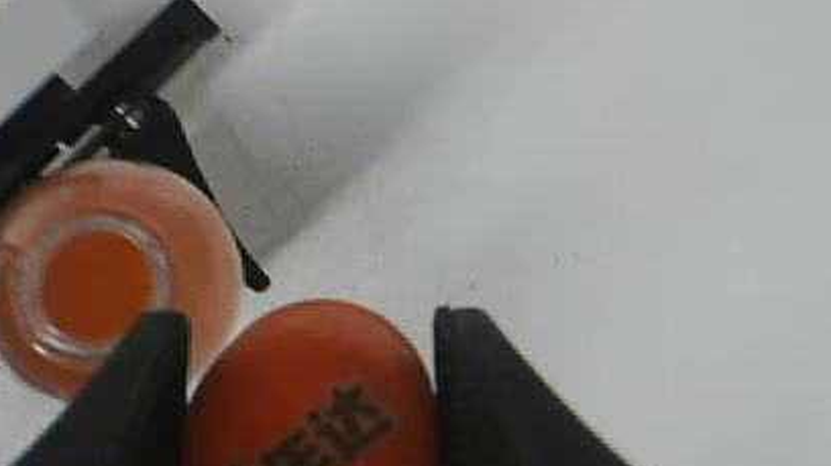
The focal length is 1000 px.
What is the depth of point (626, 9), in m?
0.447
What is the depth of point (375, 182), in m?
0.424
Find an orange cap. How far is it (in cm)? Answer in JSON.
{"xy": [314, 440], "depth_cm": 10.4}
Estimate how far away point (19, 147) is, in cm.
28.3
